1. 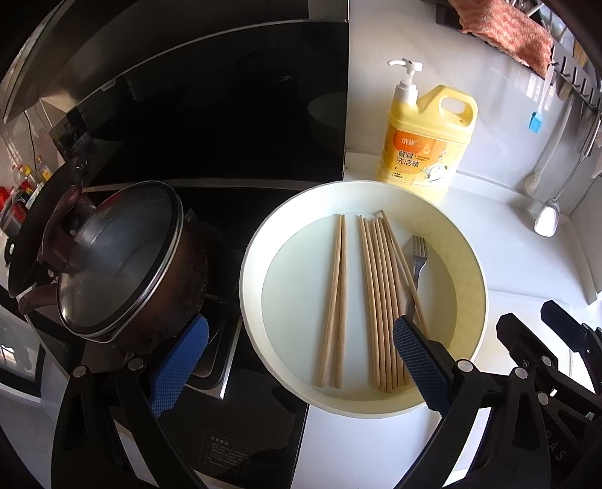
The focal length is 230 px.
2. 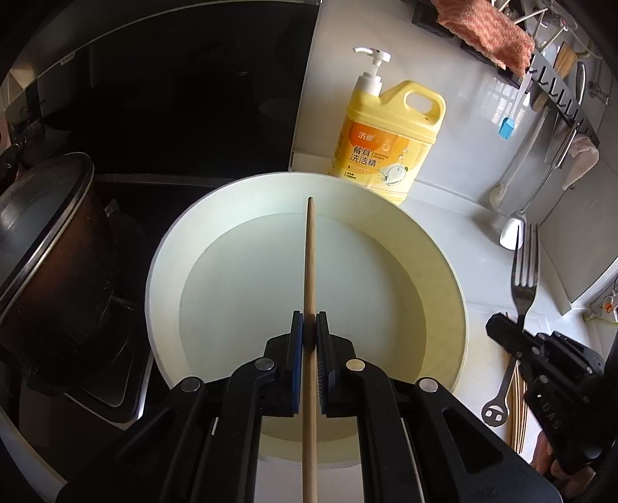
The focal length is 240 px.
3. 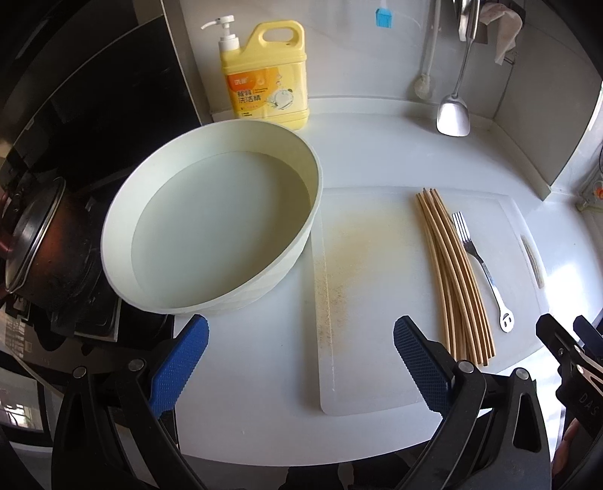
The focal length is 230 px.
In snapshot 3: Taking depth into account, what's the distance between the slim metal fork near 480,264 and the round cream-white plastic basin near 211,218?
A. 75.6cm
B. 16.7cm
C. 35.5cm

C

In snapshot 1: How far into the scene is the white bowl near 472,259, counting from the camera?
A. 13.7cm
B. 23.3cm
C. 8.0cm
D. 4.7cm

B

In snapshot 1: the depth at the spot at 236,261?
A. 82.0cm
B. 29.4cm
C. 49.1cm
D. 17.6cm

B

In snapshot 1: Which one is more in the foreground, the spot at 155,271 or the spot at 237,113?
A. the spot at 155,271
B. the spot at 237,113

A

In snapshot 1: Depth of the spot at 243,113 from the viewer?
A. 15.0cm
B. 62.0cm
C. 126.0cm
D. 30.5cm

D

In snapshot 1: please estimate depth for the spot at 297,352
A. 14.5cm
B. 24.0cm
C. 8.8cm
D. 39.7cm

B

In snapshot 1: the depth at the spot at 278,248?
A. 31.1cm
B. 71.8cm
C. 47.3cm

A

